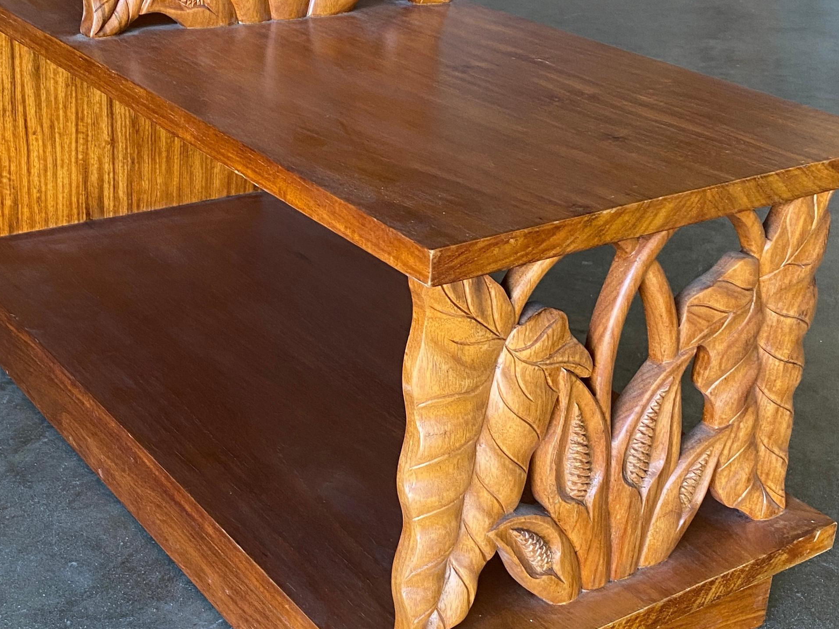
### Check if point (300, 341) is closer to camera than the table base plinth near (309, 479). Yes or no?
no

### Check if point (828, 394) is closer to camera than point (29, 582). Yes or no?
no

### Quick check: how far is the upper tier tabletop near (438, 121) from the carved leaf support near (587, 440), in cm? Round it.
23

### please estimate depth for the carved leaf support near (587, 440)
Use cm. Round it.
111

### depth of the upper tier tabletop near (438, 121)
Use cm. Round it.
116

